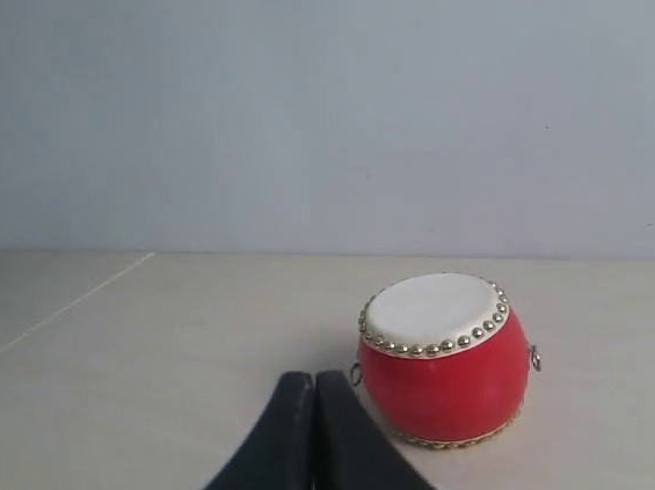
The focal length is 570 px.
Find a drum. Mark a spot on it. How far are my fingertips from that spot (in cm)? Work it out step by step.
Where the fingertips would meet: at (316, 415), depth ≈ 12.0 cm
Drum: at (445, 356), depth ≈ 42.8 cm
Forward = object depth - fingertip depth = 42.8 - 12.0 = 30.8 cm
Right of the fingertips ≈ 10.1 cm
Down from the fingertips ≈ 4.2 cm
Distance = sqrt(forward^2 + right^2 + down^2) = sqrt(30.8^2 + 10.1^2 + 4.2^2) = 32.7 cm
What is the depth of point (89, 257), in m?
1.22
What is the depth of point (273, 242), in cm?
96.6
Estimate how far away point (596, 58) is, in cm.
56.5
